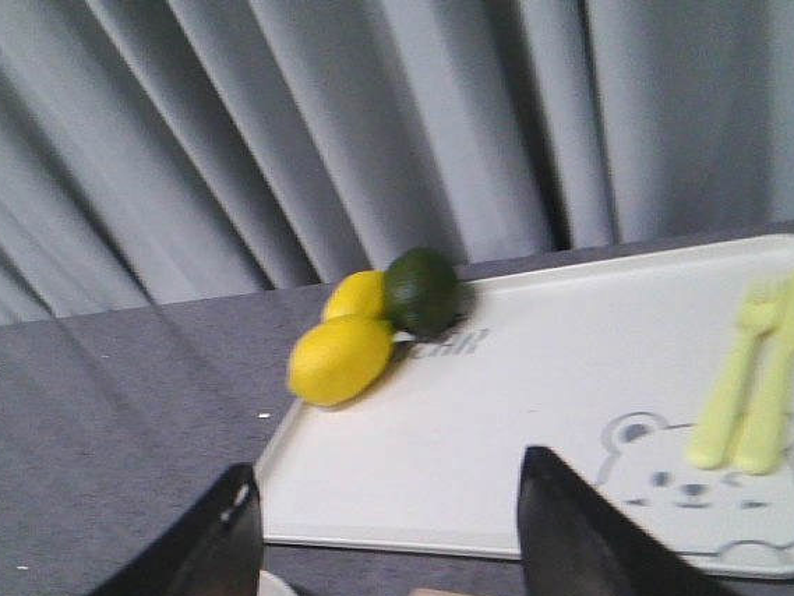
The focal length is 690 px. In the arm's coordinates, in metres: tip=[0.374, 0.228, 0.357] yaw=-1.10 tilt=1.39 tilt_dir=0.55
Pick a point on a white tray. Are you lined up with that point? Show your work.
White tray: pixel (575, 359)
Spot straight below the gripper: below the picture
Gap right in the picture ~ 0.034 m
Gap up in the picture ~ 0.322 m
Picture right, in the arm's axes = (cos(yaw), sin(yaw)) = (cos(-1.10), sin(-1.10)) = (0.454, -0.891)
Picture up, in the arm's axes = (-sin(yaw), cos(yaw)) = (0.891, 0.454)
Move = gap right * picture right + gap up * picture up = 0.034 * (0.454, -0.891) + 0.322 * (0.891, 0.454) = (0.302, 0.116) m
Goal = tip + move = (0.374, 0.228) + (0.302, 0.116) = (0.676, 0.344) m
Length of the move = sqrt(0.302**2 + 0.116**2) = 0.324 m
Lined up (within 0.02 m)? 0.324 >= 0.02, so no
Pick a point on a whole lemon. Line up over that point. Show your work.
Whole lemon: pixel (339, 356)
Spot straight below the gripper: below the picture
Gap right in the picture ~ -0.127 m
Gap up in the picture ~ 0.352 m
Picture right, in the arm's axes = (cos(yaw), sin(yaw)) = (cos(-1.10), sin(-1.10)) = (0.454, -0.891)
Picture up, in the arm's axes = (-sin(yaw), cos(yaw)) = (0.891, 0.454)
Move = gap right * picture right + gap up * picture up = -0.127 * (0.454, -0.891) + 0.352 * (0.891, 0.454) = (0.256, 0.273) m
Goal = tip + move = (0.374, 0.228) + (0.256, 0.273) = (0.630, 0.501) m
Length of the move = sqrt(0.256**2 + 0.273**2) = 0.374 m
Lined up already (within 0.02 m)? 0.374 >= 0.02, so no
